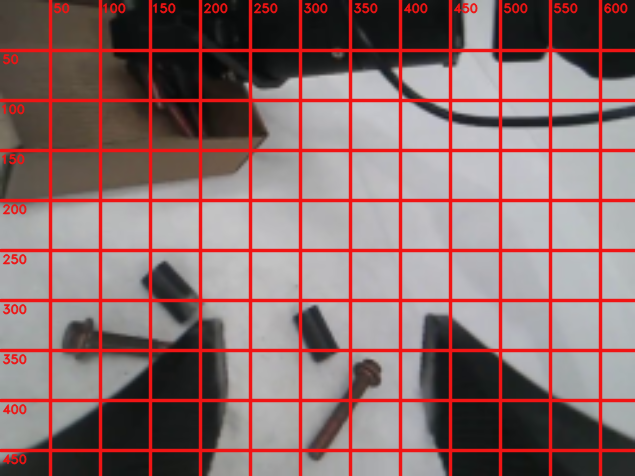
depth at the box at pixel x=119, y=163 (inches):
11
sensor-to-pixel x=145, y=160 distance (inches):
11
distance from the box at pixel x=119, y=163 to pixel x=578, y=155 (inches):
22
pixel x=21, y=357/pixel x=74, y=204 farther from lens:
pixel x=74, y=204
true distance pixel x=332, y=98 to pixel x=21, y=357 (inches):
13
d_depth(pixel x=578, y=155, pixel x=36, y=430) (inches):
16
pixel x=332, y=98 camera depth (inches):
18
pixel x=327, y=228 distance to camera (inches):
15
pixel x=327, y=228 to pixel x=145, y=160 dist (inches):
6
